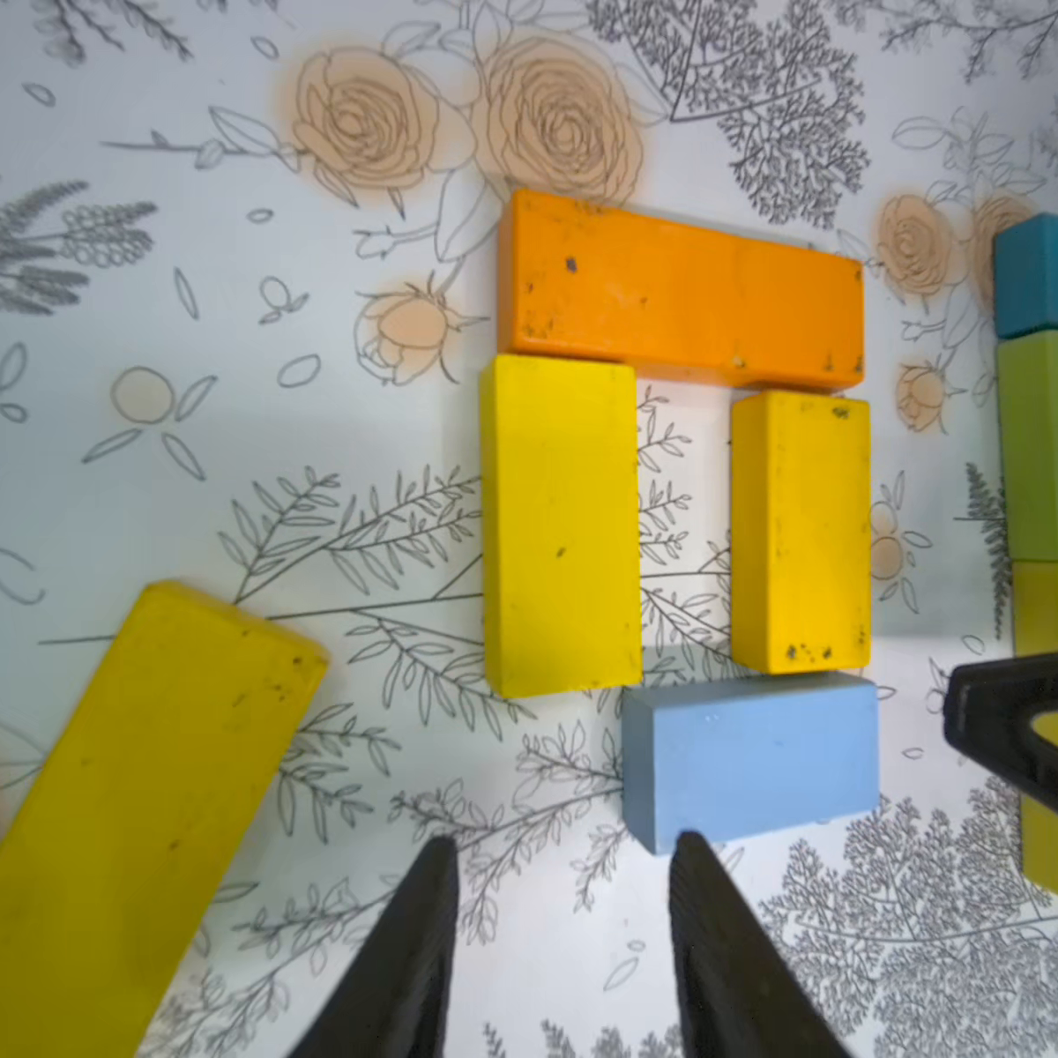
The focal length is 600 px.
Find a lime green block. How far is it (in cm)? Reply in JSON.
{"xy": [1054, 365], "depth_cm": 16.5}
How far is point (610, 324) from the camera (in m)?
0.120
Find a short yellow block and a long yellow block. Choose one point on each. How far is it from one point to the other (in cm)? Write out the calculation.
Short yellow block: pixel (561, 482), depth ≈ 11.5 cm
Long yellow block: pixel (55, 964), depth ≈ 8.6 cm
Gap across the image ≈ 10.0 cm
Depth gap = 11.5 − 8.6 = 2.9 cm
Straight-line distance = √(gap across the image² + depth gap²) = √(10.0² + 2.9²) = 10.4 cm
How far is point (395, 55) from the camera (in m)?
0.119
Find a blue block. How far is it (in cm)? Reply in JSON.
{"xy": [749, 758], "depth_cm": 12.9}
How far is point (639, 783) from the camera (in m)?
0.127
